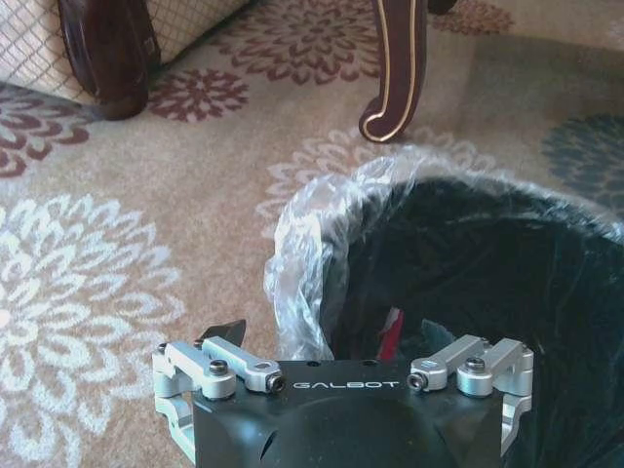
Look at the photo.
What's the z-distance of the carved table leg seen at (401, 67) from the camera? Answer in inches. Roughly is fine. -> The depth is 24in.
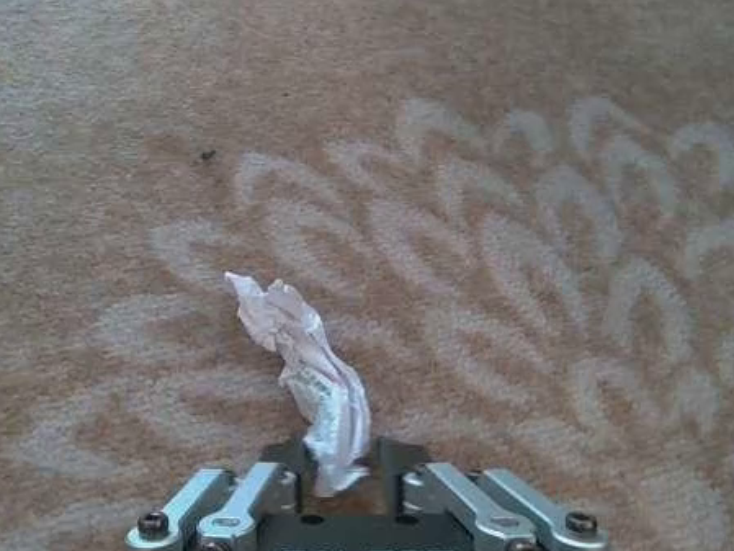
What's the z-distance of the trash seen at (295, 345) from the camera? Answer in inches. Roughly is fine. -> The depth is 9in.
